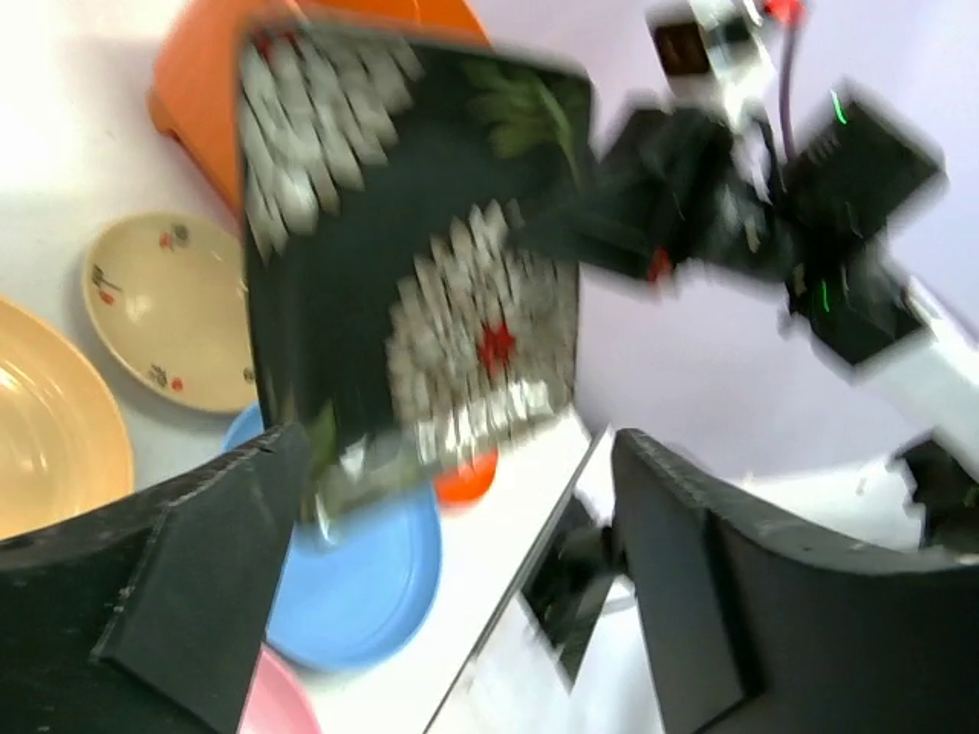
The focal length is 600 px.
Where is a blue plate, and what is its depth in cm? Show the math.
Pixel: (352, 603)
Edge pixels: (342, 542), (385, 658)
Span in the image = sqrt((385 - 342)**2 + (658 - 542)**2) = 124 px
True span ~ 8.5 cm
Distance = focal length * true span / span in the image = 600 * 8.5 / 124 = 41.1 cm
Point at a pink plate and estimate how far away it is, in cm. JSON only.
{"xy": [277, 710], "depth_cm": 33.9}
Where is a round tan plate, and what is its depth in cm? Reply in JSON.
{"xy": [164, 291], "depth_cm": 40.8}
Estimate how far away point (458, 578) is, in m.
0.523
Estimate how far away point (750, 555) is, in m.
0.075
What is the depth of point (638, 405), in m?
0.886
